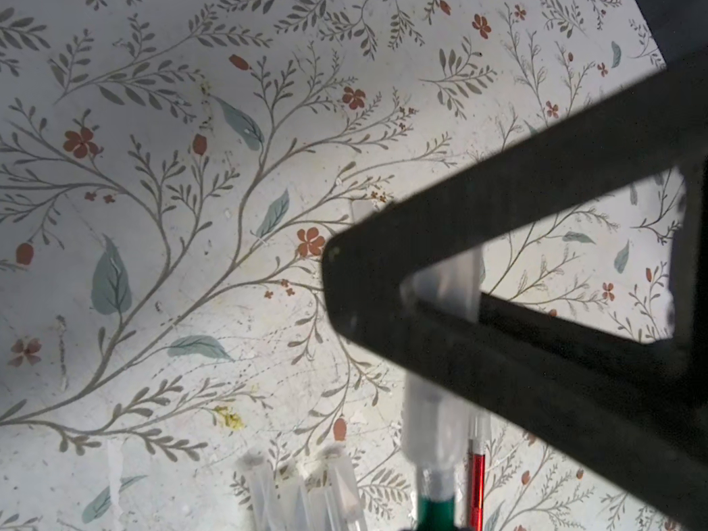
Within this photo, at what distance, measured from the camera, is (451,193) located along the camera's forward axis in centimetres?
6.0

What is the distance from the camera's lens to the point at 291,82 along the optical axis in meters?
0.270

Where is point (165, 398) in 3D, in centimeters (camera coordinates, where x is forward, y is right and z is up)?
(21.4, -8.1, -5.6)

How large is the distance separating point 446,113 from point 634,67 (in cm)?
22.9

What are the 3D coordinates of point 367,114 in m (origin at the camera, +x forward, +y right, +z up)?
(0.282, 0.010, 0.085)

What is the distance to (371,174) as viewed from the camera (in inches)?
10.81

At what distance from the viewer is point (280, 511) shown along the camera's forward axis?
0.210 meters

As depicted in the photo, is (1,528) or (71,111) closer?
(1,528)

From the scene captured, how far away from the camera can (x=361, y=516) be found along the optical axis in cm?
22.4

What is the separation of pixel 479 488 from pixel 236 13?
281mm

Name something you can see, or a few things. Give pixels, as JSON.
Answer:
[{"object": "cap", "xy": [434, 433]}]

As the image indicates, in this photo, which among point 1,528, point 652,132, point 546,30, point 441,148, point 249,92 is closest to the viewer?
point 652,132

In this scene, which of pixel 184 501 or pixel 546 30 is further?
pixel 546 30

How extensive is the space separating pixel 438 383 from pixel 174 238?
0.192m

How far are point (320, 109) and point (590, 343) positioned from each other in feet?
0.739

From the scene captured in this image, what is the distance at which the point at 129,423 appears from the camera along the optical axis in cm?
20.8

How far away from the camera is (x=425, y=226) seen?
63mm

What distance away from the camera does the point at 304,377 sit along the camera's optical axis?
236 mm
